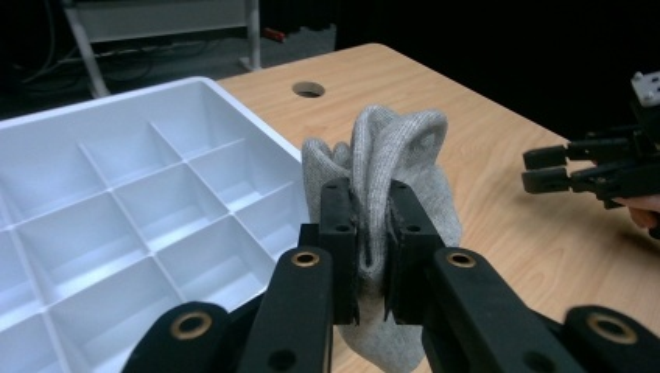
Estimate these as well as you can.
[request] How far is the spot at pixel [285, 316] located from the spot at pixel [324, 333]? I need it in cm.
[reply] Around 0.8 centimetres.
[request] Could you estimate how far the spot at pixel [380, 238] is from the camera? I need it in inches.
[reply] Around 3.6 inches.
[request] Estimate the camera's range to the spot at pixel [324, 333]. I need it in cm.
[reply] It's about 5.4 centimetres away.
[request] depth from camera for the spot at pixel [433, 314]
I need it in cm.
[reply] About 7.5 centimetres.
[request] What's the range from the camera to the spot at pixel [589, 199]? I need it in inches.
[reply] The spot at pixel [589, 199] sits about 18.1 inches away.
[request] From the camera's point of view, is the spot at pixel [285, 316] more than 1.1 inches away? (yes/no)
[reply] yes
